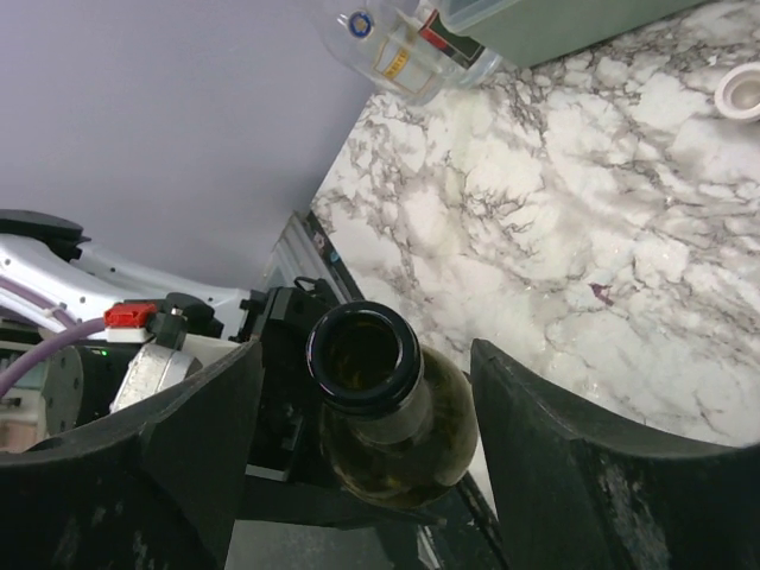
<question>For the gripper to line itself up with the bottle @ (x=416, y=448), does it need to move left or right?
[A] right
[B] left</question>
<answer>[A] right</answer>
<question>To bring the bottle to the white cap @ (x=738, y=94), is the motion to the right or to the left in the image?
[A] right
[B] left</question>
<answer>[A] right</answer>
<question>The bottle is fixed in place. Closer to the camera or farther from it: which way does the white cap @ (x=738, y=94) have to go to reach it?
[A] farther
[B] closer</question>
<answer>[B] closer</answer>
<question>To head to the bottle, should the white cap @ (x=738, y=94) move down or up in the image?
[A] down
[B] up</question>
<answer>[A] down</answer>
